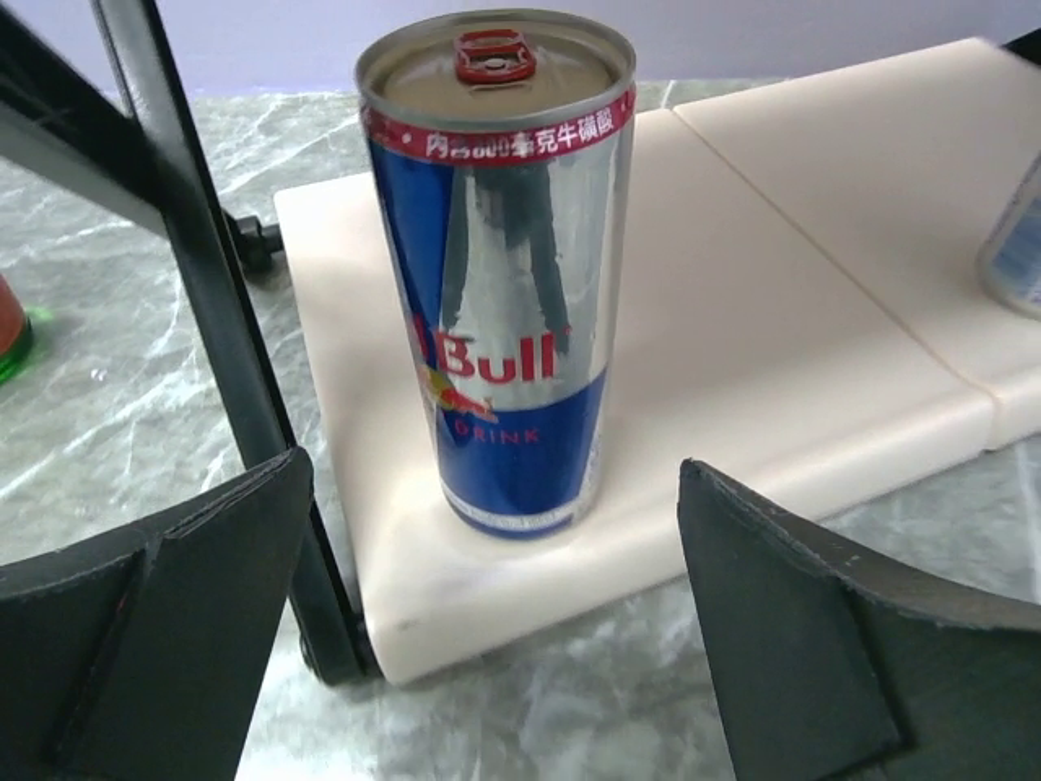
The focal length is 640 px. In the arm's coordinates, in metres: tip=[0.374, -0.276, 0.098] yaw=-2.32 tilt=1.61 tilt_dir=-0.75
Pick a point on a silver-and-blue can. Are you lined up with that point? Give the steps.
Silver-and-blue can: at (498, 277)
Going straight down, the gripper lands at: (497, 578)
Error right in the image ≈ 0.001 m
Error up in the image ≈ 0.012 m
Image right, in the arm's axes = (cos(yaw), sin(yaw)) = (cos(-2.32), sin(-2.32)) = (-0.681, -0.732)
Image up, in the arm's axes = (-sin(yaw), cos(yaw)) = (0.732, -0.681)
Move = error right * image right + error up * image up = 0.001 * (-0.681, -0.732) + 0.012 * (0.732, -0.681) = (0.008, -0.009) m
Target = tip + move = (0.374, -0.276) + (0.008, -0.009) = (0.382, -0.285) m
Length of the move = sqrt(0.008^2 + (-0.009)^2) = 0.012 m
Lined up (within 0.02 m)? 0.012 < 0.02, so yes
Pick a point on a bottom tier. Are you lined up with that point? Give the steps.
Bottom tier: at (765, 309)
Going straight down, the gripper lands at: (497, 578)
Error right in the image ≈ 0.107 m
Error up in the image ≈ 0.117 m
Image right, in the arm's axes = (cos(yaw), sin(yaw)) = (cos(-2.32), sin(-2.32)) = (-0.681, -0.732)
Image up, in the arm's axes = (-sin(yaw), cos(yaw)) = (0.732, -0.681)
Move = error right * image right + error up * image up = 0.107 * (-0.681, -0.732) + 0.117 * (0.732, -0.681) = (0.013, -0.158) m
Target = tip + move = (0.374, -0.276) + (0.013, -0.158) = (0.387, -0.434) m
Length of the move = sqrt(0.013^2 + (-0.158)^2) = 0.159 m
Lined up (within 0.02 m)? 0.159 >= 0.02, so no
